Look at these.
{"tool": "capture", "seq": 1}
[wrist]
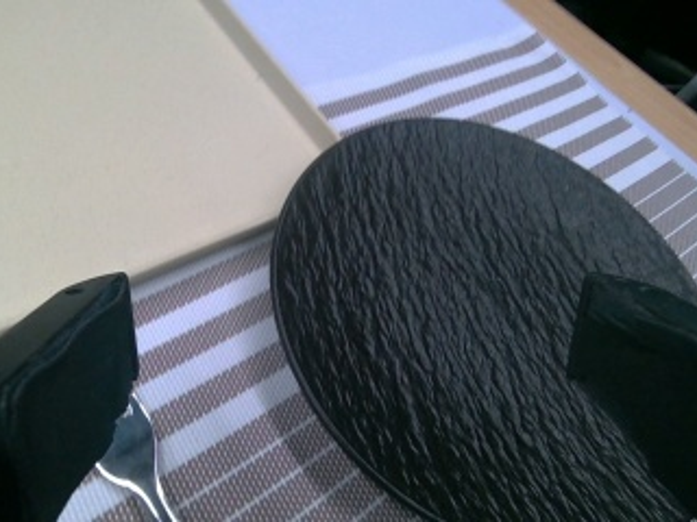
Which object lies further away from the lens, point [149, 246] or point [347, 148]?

point [347, 148]

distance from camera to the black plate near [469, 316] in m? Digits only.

0.222

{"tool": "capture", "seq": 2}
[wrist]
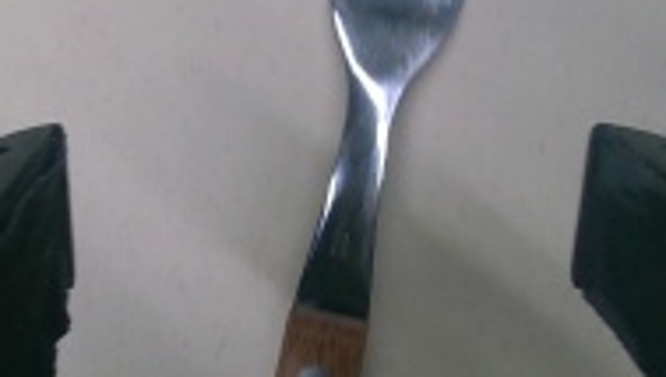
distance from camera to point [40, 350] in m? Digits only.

0.084

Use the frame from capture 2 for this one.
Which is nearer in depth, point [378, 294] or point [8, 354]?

point [8, 354]

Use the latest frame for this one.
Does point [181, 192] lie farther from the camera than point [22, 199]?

yes

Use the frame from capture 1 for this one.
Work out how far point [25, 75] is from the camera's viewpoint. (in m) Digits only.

0.239

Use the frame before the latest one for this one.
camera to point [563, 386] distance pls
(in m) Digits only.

0.215

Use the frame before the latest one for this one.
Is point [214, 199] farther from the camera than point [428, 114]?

no

